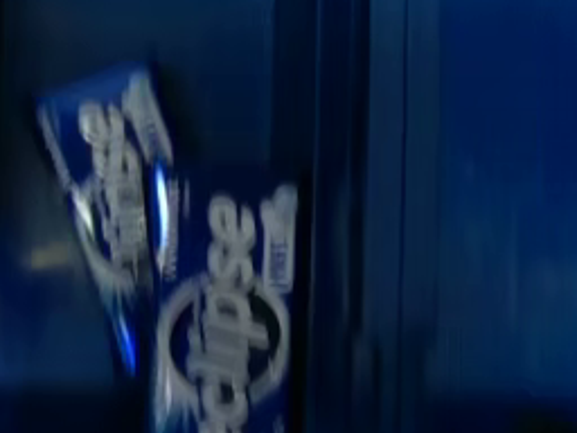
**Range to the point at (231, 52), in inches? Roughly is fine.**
9

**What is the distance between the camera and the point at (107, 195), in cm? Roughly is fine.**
19

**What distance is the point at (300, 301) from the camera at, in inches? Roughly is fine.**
7

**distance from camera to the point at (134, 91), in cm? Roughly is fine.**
19

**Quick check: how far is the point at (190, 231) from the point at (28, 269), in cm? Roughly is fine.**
6

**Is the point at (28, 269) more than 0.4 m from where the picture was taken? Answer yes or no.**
no

